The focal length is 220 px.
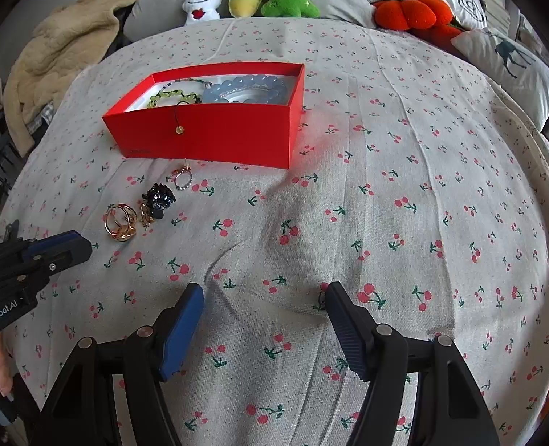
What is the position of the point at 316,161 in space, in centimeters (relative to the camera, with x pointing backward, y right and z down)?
(-16.9, 3.3, -4.9)

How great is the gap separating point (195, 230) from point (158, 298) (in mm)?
53

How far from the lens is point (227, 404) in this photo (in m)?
0.083

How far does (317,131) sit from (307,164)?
0.159 feet

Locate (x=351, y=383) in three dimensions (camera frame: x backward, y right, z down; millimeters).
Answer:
(-87, 40, 81)

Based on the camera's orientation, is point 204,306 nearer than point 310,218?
Yes

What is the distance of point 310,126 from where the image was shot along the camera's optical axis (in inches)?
7.80

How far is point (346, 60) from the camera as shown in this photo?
0.954ft

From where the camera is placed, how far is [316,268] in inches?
4.99

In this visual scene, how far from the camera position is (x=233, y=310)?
0.362ft

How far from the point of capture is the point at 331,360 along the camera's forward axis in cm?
9.4

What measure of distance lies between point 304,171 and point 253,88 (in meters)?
0.093

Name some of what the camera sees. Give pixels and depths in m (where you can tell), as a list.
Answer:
- sheet (381, 201): 0.149 m
- orange plush (413, 15)
- red box (217, 132): 0.153 m
- pale blue bead bracelet (245, 85)
- green bead string (167, 94)
- beige blanket (65, 55)

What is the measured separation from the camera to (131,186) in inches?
6.87

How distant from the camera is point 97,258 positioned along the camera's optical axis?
13.5 cm

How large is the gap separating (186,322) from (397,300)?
11.4 cm

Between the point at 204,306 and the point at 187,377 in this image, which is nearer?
the point at 187,377

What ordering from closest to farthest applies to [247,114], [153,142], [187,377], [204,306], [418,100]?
[187,377]
[204,306]
[247,114]
[153,142]
[418,100]
